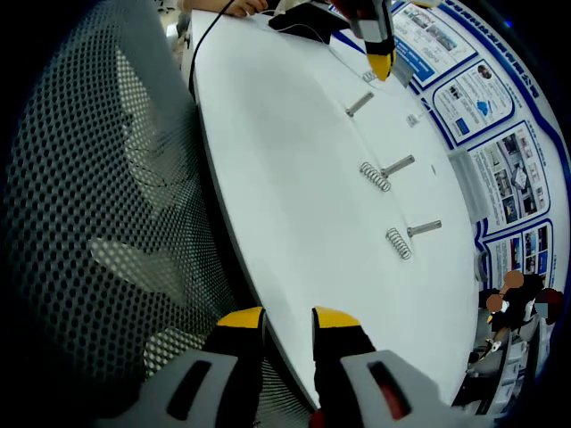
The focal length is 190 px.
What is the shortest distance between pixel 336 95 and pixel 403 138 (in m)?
0.22

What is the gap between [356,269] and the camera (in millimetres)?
185

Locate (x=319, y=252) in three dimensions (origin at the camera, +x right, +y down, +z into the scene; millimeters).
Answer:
(29, 30, 170)

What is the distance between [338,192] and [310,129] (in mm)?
86

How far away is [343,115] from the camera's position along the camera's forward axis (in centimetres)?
26.3

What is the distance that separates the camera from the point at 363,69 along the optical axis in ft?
1.49

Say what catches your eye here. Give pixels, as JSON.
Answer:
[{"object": "mesh chair", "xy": [107, 197]}]

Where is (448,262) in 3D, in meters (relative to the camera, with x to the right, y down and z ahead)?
(0.404, 0.107, 0.341)

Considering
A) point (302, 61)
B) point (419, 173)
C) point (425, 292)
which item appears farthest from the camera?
point (419, 173)

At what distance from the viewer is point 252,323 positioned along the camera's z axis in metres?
0.09

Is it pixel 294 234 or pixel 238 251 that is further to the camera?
pixel 294 234

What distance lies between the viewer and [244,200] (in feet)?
0.49

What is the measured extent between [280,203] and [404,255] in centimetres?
19.2

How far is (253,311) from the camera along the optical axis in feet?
0.33

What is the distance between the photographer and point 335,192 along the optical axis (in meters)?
0.20

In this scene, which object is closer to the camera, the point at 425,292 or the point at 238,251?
the point at 238,251

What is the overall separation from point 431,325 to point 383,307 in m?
0.20

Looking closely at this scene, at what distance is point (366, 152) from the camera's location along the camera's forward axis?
0.846ft
